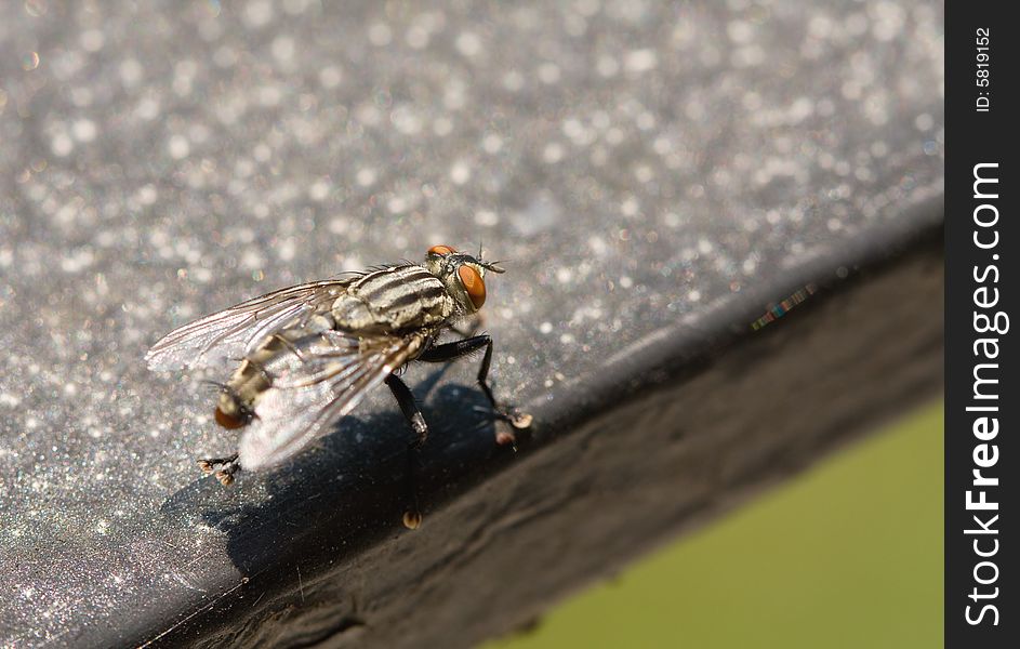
The actual length of the fly near (333, 353) is close to 13 mm.
